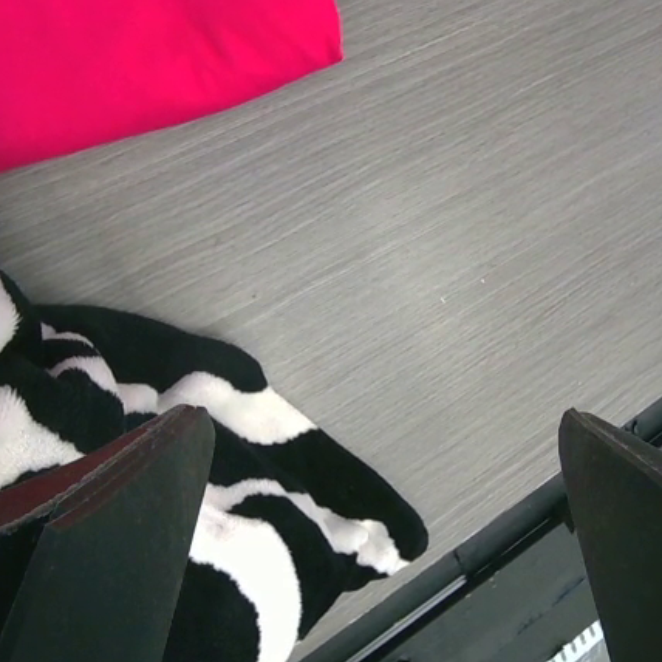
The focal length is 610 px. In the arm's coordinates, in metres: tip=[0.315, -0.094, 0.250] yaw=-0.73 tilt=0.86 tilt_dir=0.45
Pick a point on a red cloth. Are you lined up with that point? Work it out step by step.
Red cloth: pixel (47, 62)
Going straight down, the gripper lands at: (228, 336)
Offset right in the image ≈ -0.087 m
Offset up in the image ≈ 0.138 m
Image right, in the arm's axes = (cos(yaw), sin(yaw)) = (cos(-0.73), sin(-0.73)) = (0.745, -0.667)
Image up, in the arm's axes = (-sin(yaw), cos(yaw)) = (0.667, 0.745)
Move = offset right * image right + offset up * image up = -0.087 * (0.745, -0.667) + 0.138 * (0.667, 0.745) = (0.027, 0.161) m
Goal = tip + move = (0.315, -0.094) + (0.027, 0.161) = (0.342, 0.067) m
Distance to move = sqrt(0.027^2 + 0.161^2) = 0.163 m
Lined up (within 0.02 m)? 0.163 >= 0.02, so no
